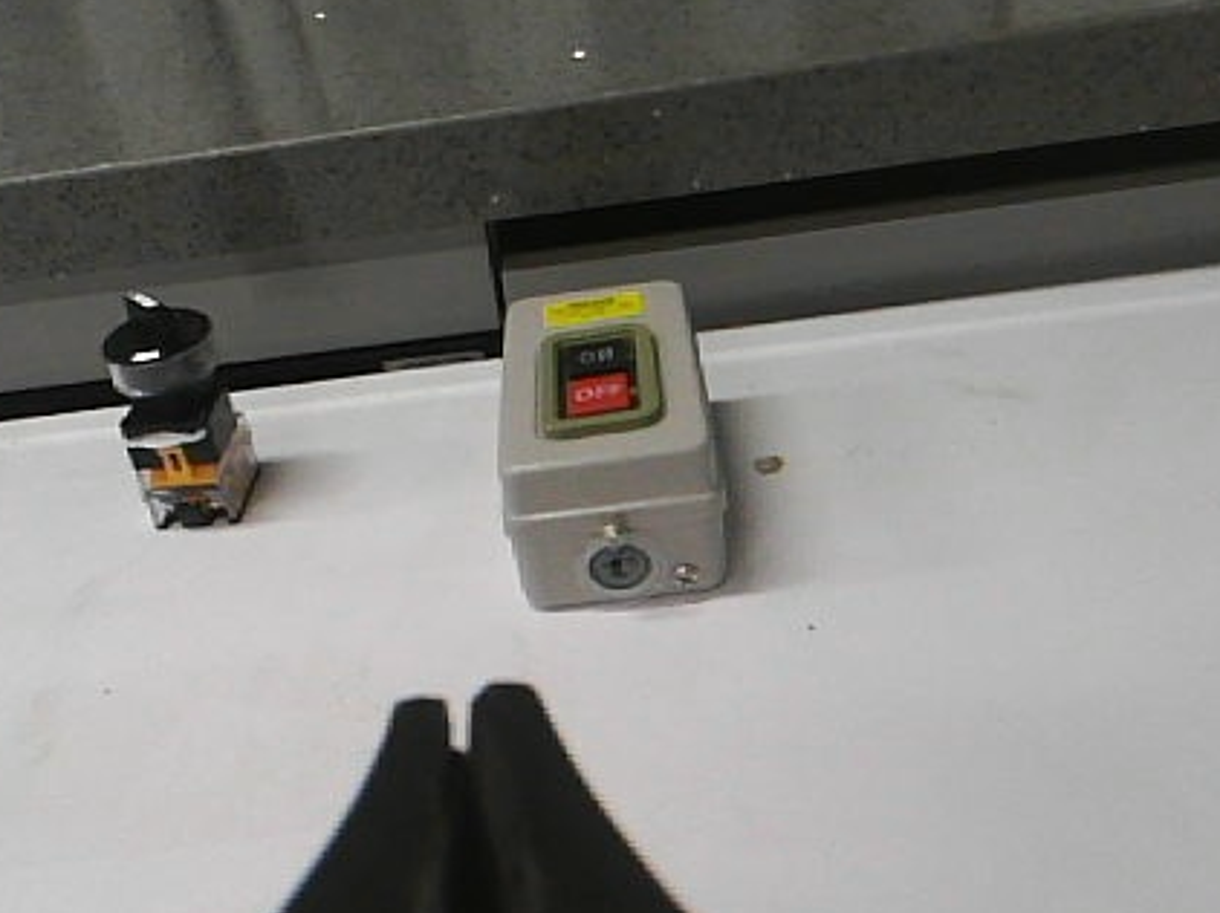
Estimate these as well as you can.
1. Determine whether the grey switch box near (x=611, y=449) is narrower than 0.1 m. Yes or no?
Yes
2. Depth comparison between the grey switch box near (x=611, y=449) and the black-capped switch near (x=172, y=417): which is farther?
The black-capped switch
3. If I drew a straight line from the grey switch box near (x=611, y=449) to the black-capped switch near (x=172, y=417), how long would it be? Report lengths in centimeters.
14.8 cm
